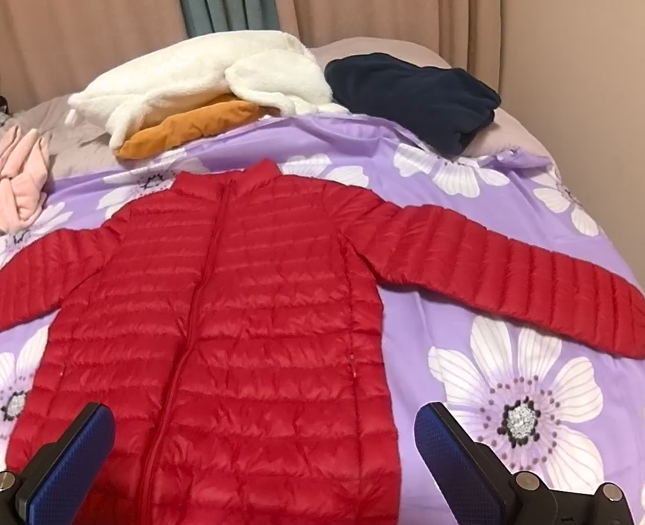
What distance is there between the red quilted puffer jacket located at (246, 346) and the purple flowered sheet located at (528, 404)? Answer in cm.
29.1cm.
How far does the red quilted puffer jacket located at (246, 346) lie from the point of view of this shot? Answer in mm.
333mm.
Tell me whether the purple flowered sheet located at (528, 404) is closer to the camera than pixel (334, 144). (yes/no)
Yes.
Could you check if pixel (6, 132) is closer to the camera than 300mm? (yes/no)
No.
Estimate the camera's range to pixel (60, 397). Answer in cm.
28.4cm.
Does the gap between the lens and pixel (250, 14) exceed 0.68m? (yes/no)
Yes.
